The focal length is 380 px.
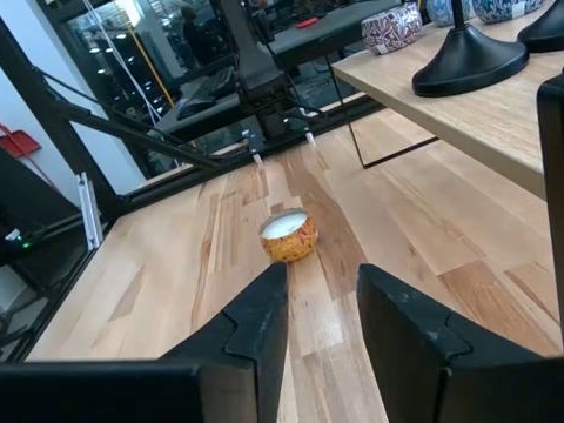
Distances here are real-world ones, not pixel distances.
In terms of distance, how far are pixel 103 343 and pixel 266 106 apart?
18.89 inches

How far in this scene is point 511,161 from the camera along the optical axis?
0.146 metres

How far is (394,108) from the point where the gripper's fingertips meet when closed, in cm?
20.4

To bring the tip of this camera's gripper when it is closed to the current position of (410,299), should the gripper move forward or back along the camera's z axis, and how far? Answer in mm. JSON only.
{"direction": "back", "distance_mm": 30}

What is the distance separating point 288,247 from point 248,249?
91 mm

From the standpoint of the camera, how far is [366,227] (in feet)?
1.351

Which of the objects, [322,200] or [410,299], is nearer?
[410,299]

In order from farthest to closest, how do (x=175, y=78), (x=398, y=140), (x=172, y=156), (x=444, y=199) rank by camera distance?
(x=175, y=78) → (x=172, y=156) → (x=398, y=140) → (x=444, y=199)

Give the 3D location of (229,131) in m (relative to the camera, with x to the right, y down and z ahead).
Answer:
(-0.153, -0.237, 1.125)

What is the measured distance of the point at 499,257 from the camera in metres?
0.301

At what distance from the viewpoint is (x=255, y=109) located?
27.97 inches

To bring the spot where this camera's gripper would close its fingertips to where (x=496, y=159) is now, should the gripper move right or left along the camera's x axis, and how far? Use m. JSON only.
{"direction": "right", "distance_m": 0.076}

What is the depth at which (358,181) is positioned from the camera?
0.510 m

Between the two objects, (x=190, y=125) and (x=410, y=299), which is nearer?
(x=410, y=299)

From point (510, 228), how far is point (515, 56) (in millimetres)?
164

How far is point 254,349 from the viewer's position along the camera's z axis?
0.198 ft

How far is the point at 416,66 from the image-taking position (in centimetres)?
31.8

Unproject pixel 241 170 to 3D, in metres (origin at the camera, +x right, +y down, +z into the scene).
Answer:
(-0.077, -0.078, 0.736)

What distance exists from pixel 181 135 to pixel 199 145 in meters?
0.057

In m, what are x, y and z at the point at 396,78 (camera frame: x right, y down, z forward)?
(0.095, -0.110, 0.312)

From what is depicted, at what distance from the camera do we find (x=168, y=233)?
24.14 inches

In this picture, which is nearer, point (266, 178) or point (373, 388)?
point (373, 388)

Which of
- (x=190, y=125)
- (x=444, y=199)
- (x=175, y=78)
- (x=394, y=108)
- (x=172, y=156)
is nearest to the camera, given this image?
(x=394, y=108)

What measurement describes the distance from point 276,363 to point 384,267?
0.934 ft

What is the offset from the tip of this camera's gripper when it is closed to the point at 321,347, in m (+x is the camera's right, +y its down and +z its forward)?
(0.017, 0.087, 0.188)

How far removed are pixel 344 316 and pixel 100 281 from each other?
1.307ft

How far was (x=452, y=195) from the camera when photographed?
401mm
